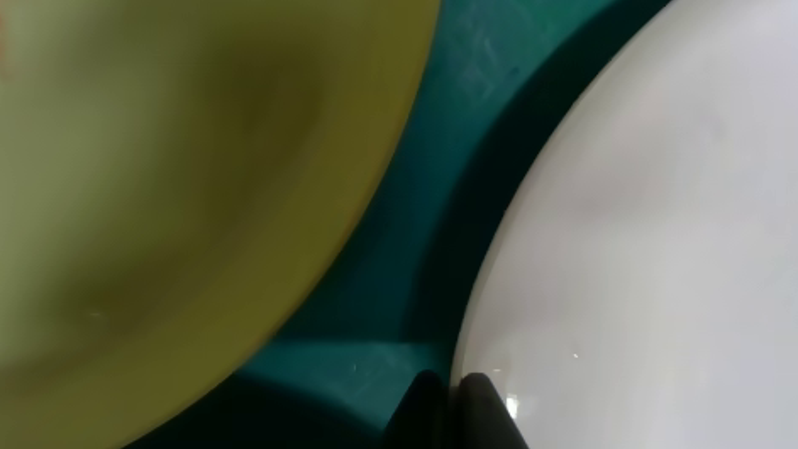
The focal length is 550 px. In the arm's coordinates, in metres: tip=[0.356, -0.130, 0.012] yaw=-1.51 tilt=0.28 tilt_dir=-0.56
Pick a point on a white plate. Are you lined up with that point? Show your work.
White plate: pixel (754, 204)
Where the gripper would land: (433, 356)
Offset right in the picture ≈ 0.065 m
Offset up in the picture ≈ 0.030 m
Picture right, in the arm's axes = (cos(yaw), sin(yaw)) = (cos(-1.51), sin(-1.51)) = (0.061, -0.998)
Picture up, in the arm's axes = (-sin(yaw), cos(yaw)) = (0.998, 0.061)
Move = offset right * picture right + offset up * picture up = 0.065 * (0.061, -0.998) + 0.030 * (0.998, 0.061) = (0.034, -0.063) m
Target = tip + move = (0.356, -0.130) + (0.034, -0.063) = (0.390, -0.193) m
Length of the move = sqrt(0.034^2 + (-0.063)^2) = 0.072 m
Lined up (within 0.02 m)? 0.072 >= 0.02, so no
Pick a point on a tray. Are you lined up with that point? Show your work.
Tray: pixel (414, 280)
Where the gripper would land: (433, 356)
Offset right in the picture ≈ -0.003 m
Offset up in the picture ≈ 0.016 m
Picture right, in the arm's axes = (cos(yaw), sin(yaw)) = (cos(-1.51), sin(-1.51)) = (0.061, -0.998)
Picture up, in the arm's axes = (-sin(yaw), cos(yaw)) = (0.998, 0.061)
Move = offset right * picture right + offset up * picture up = -0.003 * (0.061, -0.998) + 0.016 * (0.998, 0.061) = (0.016, 0.004) m
Target = tip + move = (0.356, -0.130) + (0.016, 0.004) = (0.372, -0.126) m
Length of the move = sqrt(0.016^2 + 0.004^2) = 0.016 m
Lined up (within 0.02 m)? 0.016 < 0.02, so yes
